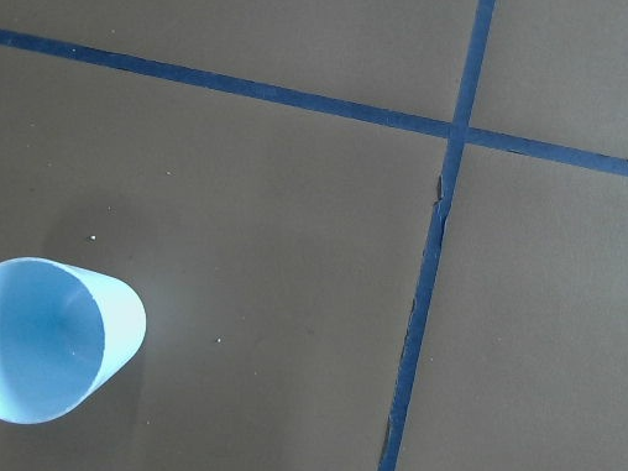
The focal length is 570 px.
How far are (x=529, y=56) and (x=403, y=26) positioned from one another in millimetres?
79

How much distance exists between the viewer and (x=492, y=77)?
34.4cm

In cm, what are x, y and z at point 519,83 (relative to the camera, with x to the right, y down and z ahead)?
(12.5, -9.2, 34.3)

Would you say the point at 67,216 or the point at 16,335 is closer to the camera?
the point at 16,335

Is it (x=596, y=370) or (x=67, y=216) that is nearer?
(x=596, y=370)

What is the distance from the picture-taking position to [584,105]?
0.340m

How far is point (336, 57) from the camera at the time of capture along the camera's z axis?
0.350 metres

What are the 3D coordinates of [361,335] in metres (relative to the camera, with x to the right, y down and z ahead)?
(0.029, 0.060, 0.343)

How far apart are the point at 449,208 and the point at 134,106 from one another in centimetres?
20.3

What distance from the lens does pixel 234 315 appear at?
348mm

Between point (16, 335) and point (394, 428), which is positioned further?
point (394, 428)

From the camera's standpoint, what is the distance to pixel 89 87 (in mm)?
359

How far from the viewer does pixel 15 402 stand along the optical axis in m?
0.284

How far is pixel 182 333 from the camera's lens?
35.0cm

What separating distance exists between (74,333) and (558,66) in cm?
33.5

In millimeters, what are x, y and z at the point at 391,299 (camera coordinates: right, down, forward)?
(47, 39, 343)

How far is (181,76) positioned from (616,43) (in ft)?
0.874

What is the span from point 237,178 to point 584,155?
0.210 m

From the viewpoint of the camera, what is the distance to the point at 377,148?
34.7 cm

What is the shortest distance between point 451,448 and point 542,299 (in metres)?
0.103

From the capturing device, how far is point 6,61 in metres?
0.363
